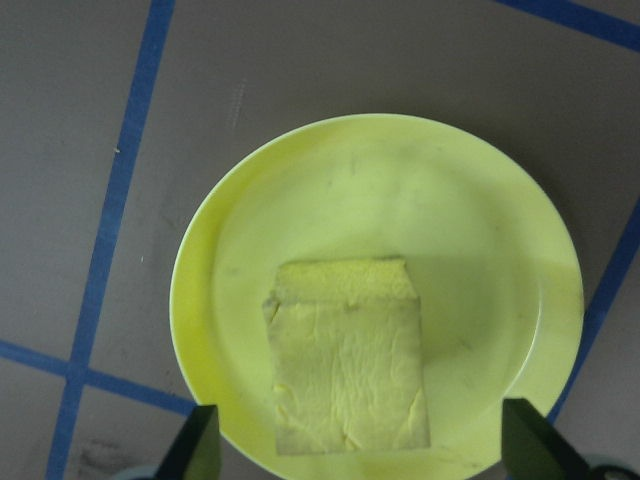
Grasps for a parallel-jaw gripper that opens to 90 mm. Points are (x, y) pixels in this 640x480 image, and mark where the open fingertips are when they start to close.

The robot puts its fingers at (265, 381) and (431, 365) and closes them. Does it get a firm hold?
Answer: Yes

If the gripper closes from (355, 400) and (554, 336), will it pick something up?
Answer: No

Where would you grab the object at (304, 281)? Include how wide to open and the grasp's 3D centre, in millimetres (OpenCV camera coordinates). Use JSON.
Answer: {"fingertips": [[255, 348], [440, 339]], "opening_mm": 79, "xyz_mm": [10, 44, 196]}

